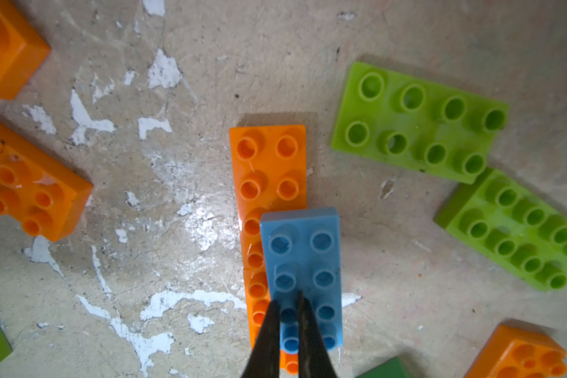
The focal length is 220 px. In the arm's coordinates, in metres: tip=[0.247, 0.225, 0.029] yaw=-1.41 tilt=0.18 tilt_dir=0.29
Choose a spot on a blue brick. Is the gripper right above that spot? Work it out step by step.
Blue brick: pixel (300, 258)
Where the gripper would land: (287, 312)
Error right in the image: about 0.005 m
Error up in the image: about 0.026 m
Image right, in the arm's axes = (cos(yaw), sin(yaw)) = (cos(-1.41), sin(-1.41)) = (0.160, -0.987)
Image up, in the arm's axes = (-sin(yaw), cos(yaw)) = (0.987, 0.160)
Move = error right * image right + error up * image up = 0.005 * (0.160, -0.987) + 0.026 * (0.987, 0.160) = (0.026, -0.001) m
New position = tip + move = (0.247, 0.225) + (0.026, -0.001) = (0.273, 0.224) m
Distance to move = sqrt(0.026^2 + (-0.001)^2) = 0.026 m
Lined up (within 0.02 m)? 0.026 >= 0.02, so no
